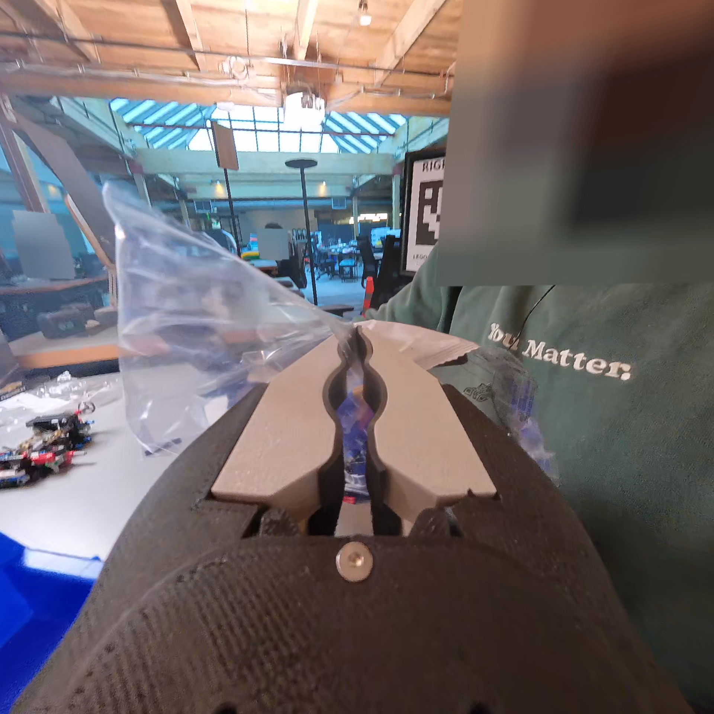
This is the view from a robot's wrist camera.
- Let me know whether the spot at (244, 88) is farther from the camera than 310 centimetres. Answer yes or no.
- Yes
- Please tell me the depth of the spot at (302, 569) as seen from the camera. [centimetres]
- Approx. 4.9 centimetres
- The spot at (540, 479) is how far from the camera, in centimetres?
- Approx. 6.8 centimetres
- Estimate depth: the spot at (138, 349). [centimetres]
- Approx. 14.5 centimetres
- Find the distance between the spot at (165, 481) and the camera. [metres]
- Approx. 0.067 metres
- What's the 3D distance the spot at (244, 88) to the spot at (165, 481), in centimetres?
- Approx. 586.6 centimetres
